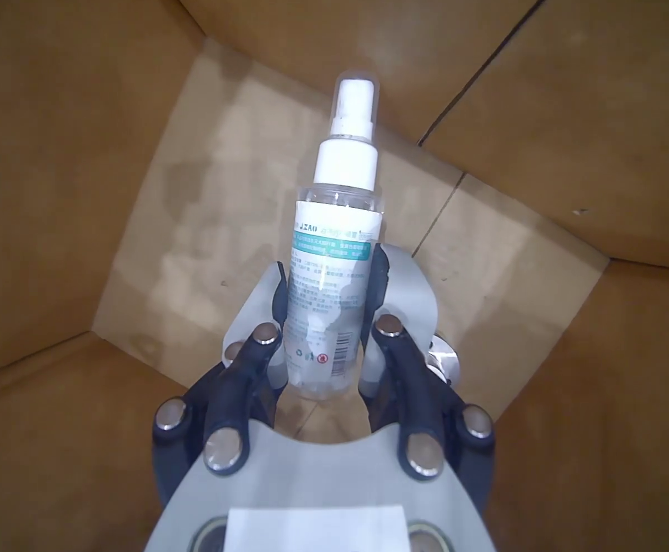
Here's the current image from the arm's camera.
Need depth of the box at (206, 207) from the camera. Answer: 0.166 meters
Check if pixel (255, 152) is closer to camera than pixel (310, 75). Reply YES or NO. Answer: NO
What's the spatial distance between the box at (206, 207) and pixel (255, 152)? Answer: 0.046 meters
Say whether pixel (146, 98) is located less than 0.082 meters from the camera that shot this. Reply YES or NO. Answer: NO
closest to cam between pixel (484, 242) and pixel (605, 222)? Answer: pixel (605, 222)
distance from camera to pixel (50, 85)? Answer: 0.092 meters
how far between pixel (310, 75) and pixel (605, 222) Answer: 0.165 meters
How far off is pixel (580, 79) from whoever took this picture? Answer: 0.061 meters
